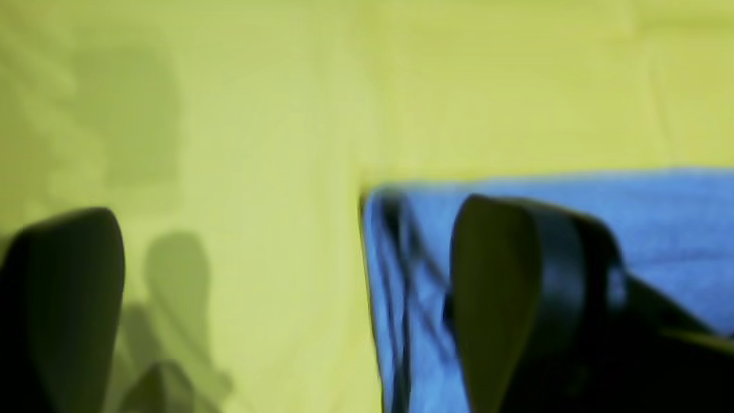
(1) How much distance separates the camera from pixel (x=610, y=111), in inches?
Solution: It's roughly 16.3 inches from the lens.
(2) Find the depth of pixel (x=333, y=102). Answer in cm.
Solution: I'd say 32.8 centimetres.
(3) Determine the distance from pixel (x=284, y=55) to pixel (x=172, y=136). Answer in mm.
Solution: Just about 81 millimetres.
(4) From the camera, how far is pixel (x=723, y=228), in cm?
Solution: 40.8 centimetres.
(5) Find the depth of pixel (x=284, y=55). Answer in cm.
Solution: About 32.3 centimetres from the camera.
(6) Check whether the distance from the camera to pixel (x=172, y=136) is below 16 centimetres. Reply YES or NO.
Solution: NO
